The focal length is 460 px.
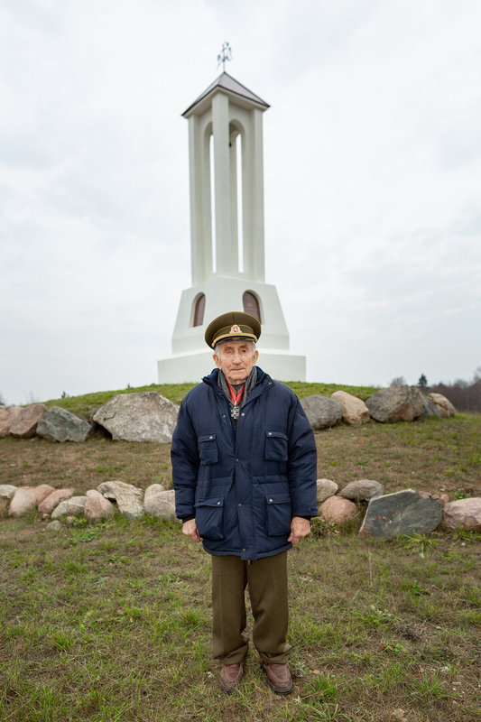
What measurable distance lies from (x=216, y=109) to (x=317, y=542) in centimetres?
1571

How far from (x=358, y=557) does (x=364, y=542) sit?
0.37 meters

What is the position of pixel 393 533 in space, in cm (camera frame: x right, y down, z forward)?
(154, 175, 461)

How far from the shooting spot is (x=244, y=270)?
1698 centimetres

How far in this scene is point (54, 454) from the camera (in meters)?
8.37

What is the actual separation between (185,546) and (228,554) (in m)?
2.38

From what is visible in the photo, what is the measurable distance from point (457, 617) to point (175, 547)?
260 centimetres

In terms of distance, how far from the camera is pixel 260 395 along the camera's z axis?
2559 mm

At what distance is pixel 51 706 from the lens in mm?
2422

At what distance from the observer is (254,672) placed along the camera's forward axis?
2.65 meters

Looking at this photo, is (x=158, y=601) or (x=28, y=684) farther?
(x=158, y=601)

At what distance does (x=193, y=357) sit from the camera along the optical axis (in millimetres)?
14852

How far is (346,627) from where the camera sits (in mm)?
3070

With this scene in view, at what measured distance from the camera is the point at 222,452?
248cm

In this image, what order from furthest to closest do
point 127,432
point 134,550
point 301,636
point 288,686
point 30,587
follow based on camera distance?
point 127,432 → point 134,550 → point 30,587 → point 301,636 → point 288,686

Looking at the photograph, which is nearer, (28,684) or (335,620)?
(28,684)

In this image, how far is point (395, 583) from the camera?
3.70 metres

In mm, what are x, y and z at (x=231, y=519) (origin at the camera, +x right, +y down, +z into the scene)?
(-48, 846, 2436)

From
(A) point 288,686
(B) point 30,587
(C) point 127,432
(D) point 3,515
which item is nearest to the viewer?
(A) point 288,686

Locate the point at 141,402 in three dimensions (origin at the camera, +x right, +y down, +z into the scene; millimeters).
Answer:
(-2015, 852, 9258)

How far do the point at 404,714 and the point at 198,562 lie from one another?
2240 millimetres

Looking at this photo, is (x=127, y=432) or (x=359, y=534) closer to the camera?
(x=359, y=534)

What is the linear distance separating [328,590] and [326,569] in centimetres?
37
